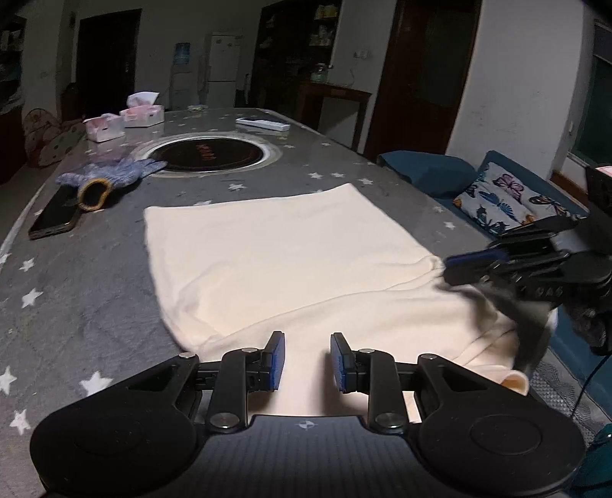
Tell me how far into the scene the grey star-print table at (77, 307) sits, measured from the camera. Give it in millimeters. Return JSON.
Answer: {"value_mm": 178}
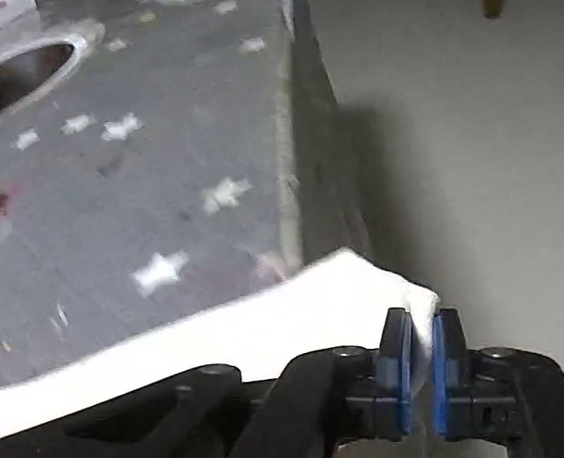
Tell me how far into the scene pixel (511, 194) sits, measured from the camera. Give it in millimeters. Return JSON.
Answer: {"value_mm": 1270}
